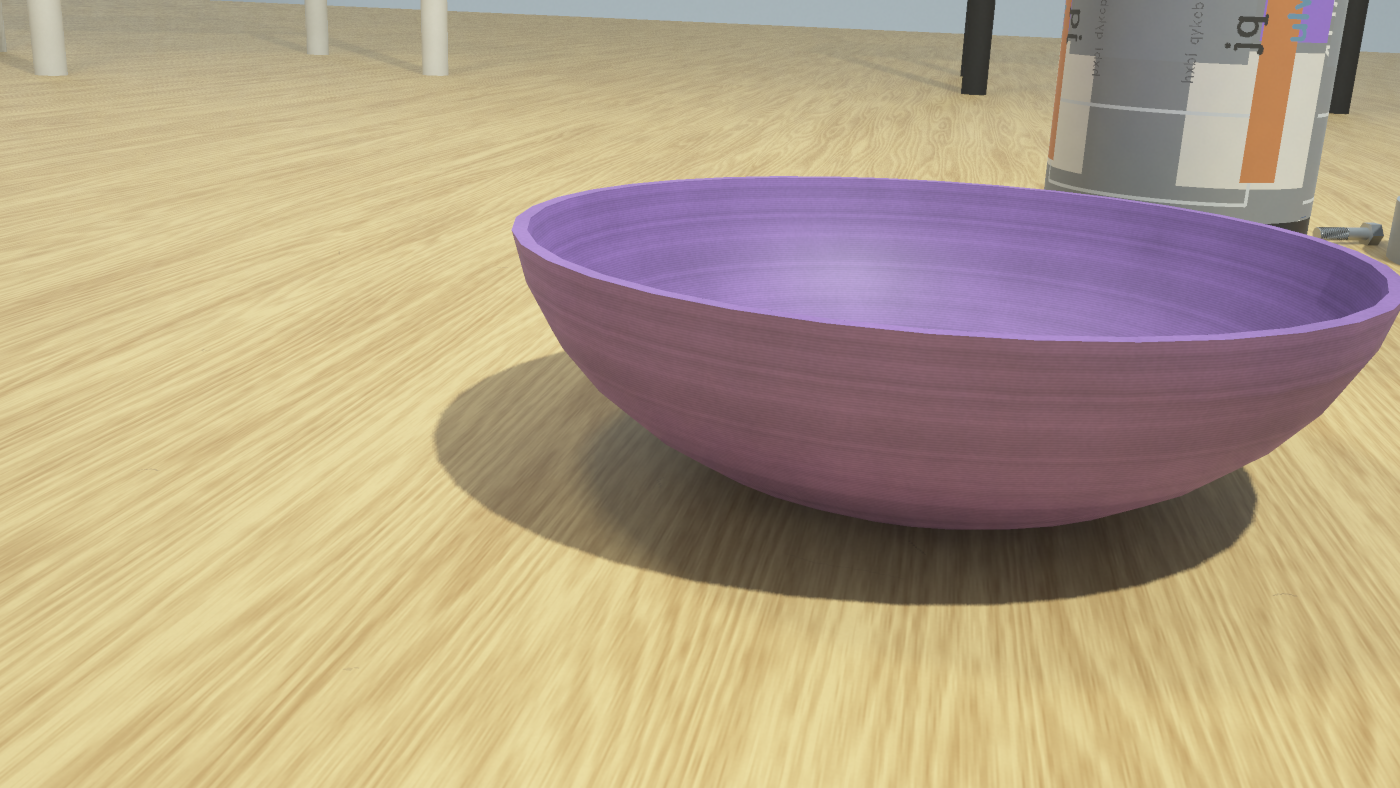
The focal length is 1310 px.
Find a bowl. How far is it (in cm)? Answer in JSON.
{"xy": [951, 390], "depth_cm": 19.1}
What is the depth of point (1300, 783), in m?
0.169
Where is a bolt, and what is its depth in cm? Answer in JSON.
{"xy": [1361, 234], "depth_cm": 57.6}
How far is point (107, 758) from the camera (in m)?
0.164
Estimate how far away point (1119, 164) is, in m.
0.365
